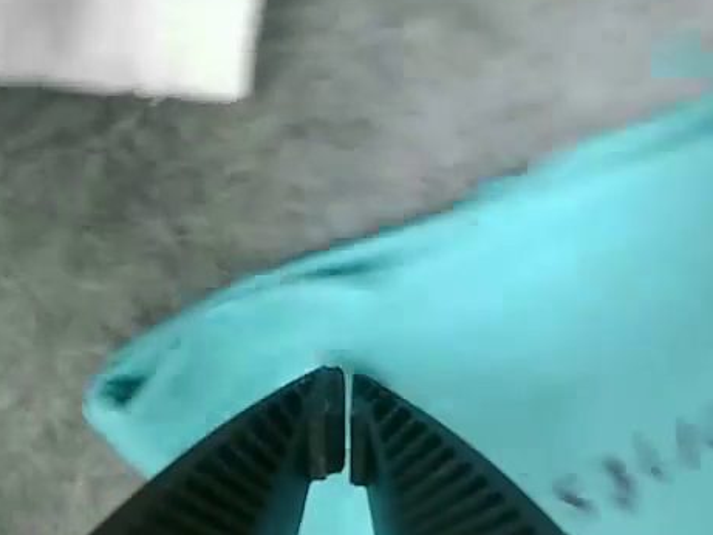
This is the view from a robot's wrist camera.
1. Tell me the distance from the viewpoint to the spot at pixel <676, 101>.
The depth at the spot at pixel <676, 101> is 12.8cm.
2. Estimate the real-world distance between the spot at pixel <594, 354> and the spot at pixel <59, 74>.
Going straight from the spot at pixel <594, 354> to the spot at pixel <59, 74> covers 11.4cm.
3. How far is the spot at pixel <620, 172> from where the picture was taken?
The spot at pixel <620, 172> has a depth from the camera of 12.6cm.
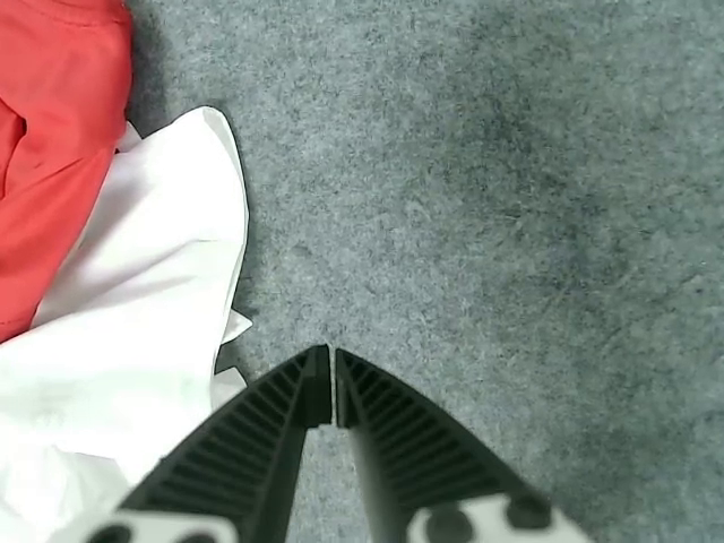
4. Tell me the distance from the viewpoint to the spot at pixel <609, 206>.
The depth at the spot at pixel <609, 206> is 25.2cm.
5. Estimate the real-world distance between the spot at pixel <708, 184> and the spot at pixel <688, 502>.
Going straight from the spot at pixel <708, 184> to the spot at pixel <688, 502> covers 15.8cm.
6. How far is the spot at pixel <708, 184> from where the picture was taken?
The spot at pixel <708, 184> has a depth from the camera of 24.6cm.
